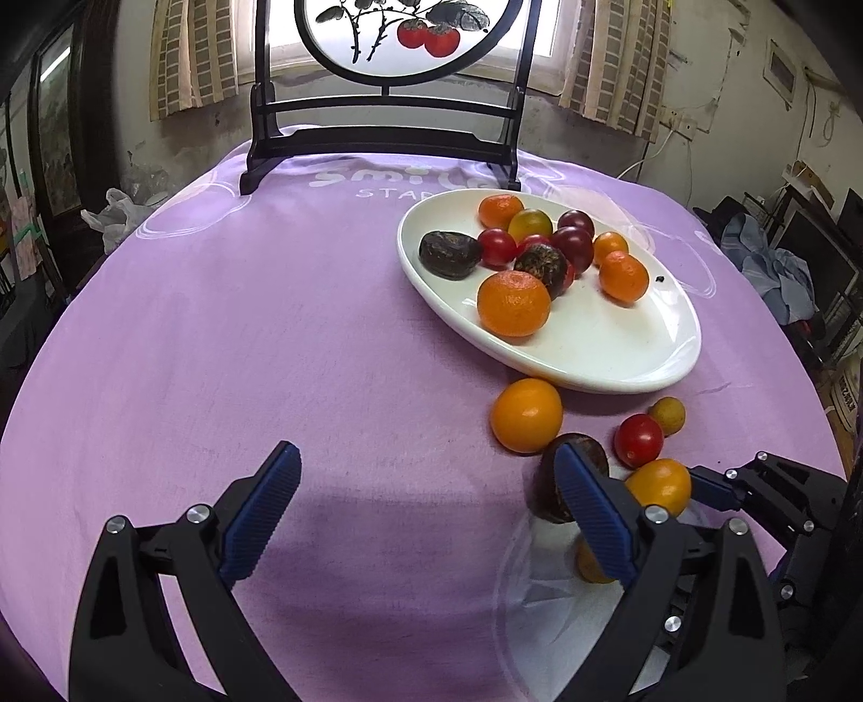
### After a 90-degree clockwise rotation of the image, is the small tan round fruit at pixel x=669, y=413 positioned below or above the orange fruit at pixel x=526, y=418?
Below.

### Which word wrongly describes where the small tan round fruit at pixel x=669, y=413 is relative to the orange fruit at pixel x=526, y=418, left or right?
Left.

